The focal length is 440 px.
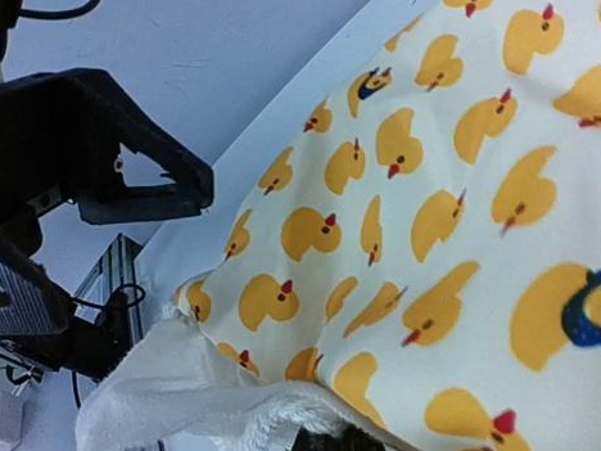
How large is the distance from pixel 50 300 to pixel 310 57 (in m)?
0.535

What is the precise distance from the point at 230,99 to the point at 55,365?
38.8 centimetres

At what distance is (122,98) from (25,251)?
0.073 metres

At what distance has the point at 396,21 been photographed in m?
0.465

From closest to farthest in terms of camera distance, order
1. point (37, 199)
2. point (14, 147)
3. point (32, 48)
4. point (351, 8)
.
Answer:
point (14, 147), point (37, 199), point (32, 48), point (351, 8)

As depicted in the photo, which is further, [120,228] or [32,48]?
[120,228]

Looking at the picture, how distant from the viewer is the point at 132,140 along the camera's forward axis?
0.493 ft

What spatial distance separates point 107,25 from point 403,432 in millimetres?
536

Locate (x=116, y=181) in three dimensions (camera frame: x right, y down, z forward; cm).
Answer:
(-7.9, -1.8, 17.9)

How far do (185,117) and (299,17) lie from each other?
0.198 m

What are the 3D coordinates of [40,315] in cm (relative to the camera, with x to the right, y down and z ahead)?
(-6.4, 2.2, 9.4)

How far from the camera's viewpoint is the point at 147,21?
47.3 centimetres

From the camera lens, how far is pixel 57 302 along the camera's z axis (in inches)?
3.68

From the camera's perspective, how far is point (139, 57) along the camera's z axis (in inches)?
19.45

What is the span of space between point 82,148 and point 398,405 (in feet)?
0.504

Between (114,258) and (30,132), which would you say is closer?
(30,132)

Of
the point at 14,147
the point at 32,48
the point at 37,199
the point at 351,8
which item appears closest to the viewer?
the point at 14,147

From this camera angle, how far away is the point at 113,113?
15.0 centimetres

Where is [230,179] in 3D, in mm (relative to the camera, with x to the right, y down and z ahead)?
(-85, -56, 533)

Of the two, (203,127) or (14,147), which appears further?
(203,127)

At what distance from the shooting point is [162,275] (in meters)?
0.532

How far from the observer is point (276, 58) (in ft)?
1.808

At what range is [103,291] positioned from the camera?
599 mm
